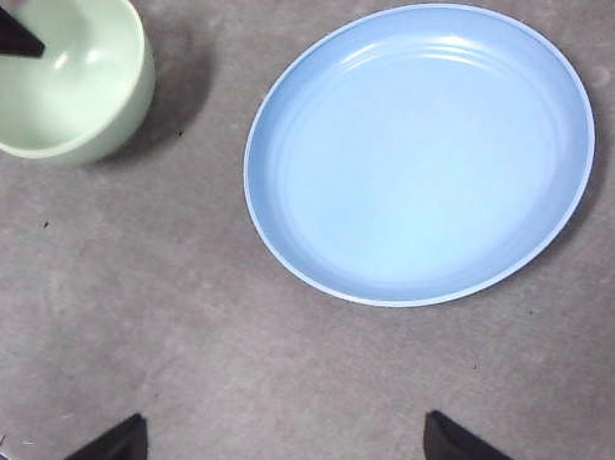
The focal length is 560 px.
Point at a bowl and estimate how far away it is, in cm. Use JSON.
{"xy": [64, 81], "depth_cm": 44.4}
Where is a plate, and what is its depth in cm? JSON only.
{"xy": [421, 148], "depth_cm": 35.6}
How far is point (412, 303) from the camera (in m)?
0.308
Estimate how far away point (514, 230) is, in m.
0.316
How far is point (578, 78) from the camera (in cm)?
31.3
